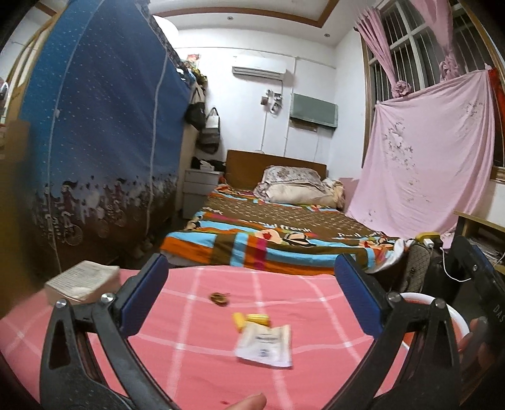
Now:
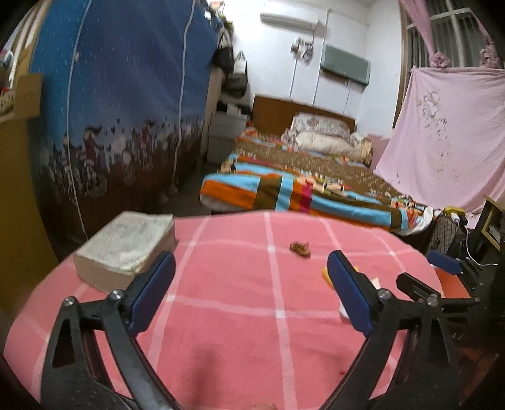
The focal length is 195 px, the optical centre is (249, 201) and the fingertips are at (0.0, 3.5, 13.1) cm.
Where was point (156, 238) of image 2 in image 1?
[102, 281]
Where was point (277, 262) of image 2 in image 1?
[192, 308]
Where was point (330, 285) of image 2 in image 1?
[237, 329]
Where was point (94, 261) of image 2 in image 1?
[57, 290]
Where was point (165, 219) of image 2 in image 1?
[113, 269]
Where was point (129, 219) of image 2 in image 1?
[86, 266]
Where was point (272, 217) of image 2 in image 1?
[205, 270]
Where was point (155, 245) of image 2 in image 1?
[99, 286]
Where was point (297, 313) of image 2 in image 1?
[195, 348]
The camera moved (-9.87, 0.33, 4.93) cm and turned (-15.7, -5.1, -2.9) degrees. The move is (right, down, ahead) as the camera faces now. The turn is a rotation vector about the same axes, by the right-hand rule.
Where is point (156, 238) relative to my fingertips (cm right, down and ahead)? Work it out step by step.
Same point in image 1: (102, 281)
Lens distortion: too large to triangulate
Depth by eye ≈ 20.5 cm
Right of the camera ≈ -10.8 cm
Down from the camera ≈ 4.4 cm
Offset = (right, down, depth) − fingertips = (-10.8, 4.4, 20.5) − (0.0, 3.5, 13.1) = (-10.8, 0.9, 7.4) cm
Between the fingers? no
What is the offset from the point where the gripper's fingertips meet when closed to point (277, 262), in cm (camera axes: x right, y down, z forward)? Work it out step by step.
Same point in image 1: (192, 308)
Lens distortion: too large to triangulate
Depth by eye ≈ 23.0 cm
Right of the camera ≈ 3.5 cm
Down from the camera ≈ 7.6 cm
Offset = (right, down, depth) − fingertips = (3.5, 7.6, 23.0) − (0.0, 3.5, 13.1) = (3.5, 4.1, 9.9) cm
Between the fingers? no
